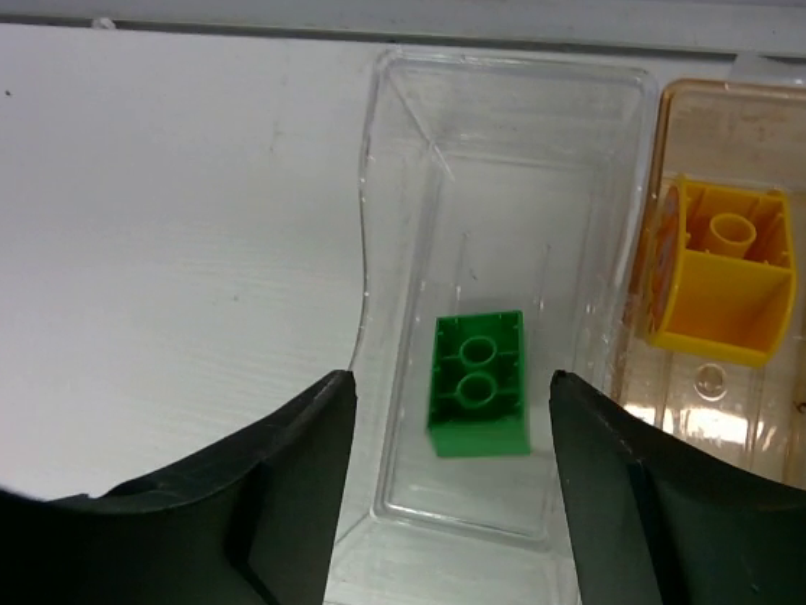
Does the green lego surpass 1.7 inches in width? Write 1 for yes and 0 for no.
0

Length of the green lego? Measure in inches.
1.9 inches.

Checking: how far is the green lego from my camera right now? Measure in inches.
7.6 inches.

